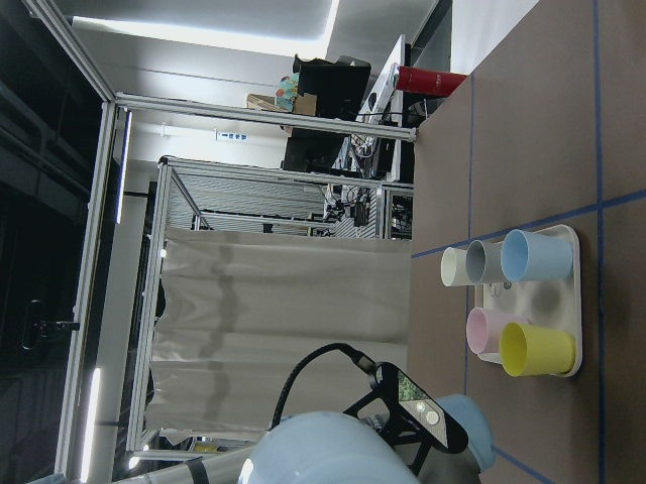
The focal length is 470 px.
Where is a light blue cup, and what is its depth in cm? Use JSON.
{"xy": [532, 256], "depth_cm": 64.1}
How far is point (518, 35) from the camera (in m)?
0.887
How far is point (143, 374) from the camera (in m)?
1.803
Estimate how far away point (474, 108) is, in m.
1.057
